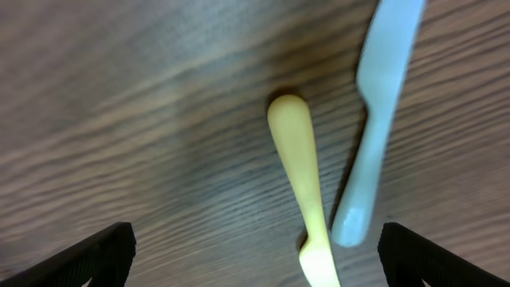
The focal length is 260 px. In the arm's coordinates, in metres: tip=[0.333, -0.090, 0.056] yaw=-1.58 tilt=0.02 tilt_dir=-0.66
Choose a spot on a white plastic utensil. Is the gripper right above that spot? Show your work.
White plastic utensil: at (386, 51)
Spot straight below the gripper: (251, 158)
Error right in the image ~ 0.065 m
Error up in the image ~ 0.061 m
Image right, in the arm's axes = (cos(yaw), sin(yaw)) = (cos(-1.58), sin(-1.58)) = (-0.009, -1.000)
Image up, in the arm's axes = (-sin(yaw), cos(yaw)) = (1.000, -0.009)
Move = error right * image right + error up * image up = 0.065 * (-0.009, -1.000) + 0.061 * (1.000, -0.009) = (0.060, -0.066) m
New position = tip + move = (0.333, -0.090) + (0.060, -0.066) = (0.393, -0.156) m
Length of the move = sqrt(0.060**2 + (-0.066)**2) = 0.089 m
Lined up (within 0.02 m)? 0.089 >= 0.02, so no
